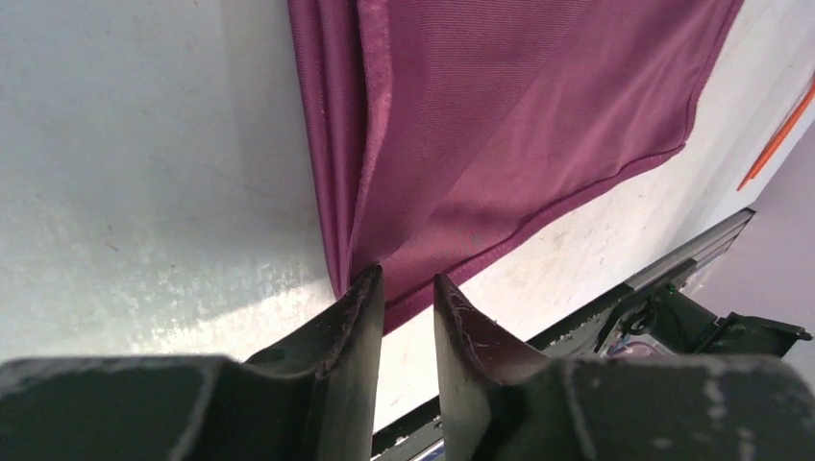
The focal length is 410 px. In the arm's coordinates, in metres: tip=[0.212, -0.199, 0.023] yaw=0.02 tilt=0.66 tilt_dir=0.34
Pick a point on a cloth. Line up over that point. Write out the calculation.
Cloth: at (490, 106)
Going straight down, the gripper lands at: (388, 265)
Gap right in the image ≈ 0.041 m
Gap up in the image ≈ 0.053 m
Image right, in the arm's axes = (cos(yaw), sin(yaw)) = (cos(0.02), sin(0.02)) = (1.000, 0.020)
Image up, in the arm's axes = (-sin(yaw), cos(yaw)) = (-0.020, 1.000)
Move = gap right × image right + gap up × image up = 0.041 × (1.000, 0.020) + 0.053 × (-0.020, 1.000) = (0.040, 0.054) m
Goal = tip + move = (0.212, -0.199) + (0.040, 0.054) = (0.252, -0.145) m
Distance to move = √(0.040² + 0.054²) = 0.067 m
Already lined up (within 0.02 m)? 0.067 ≥ 0.02, so no
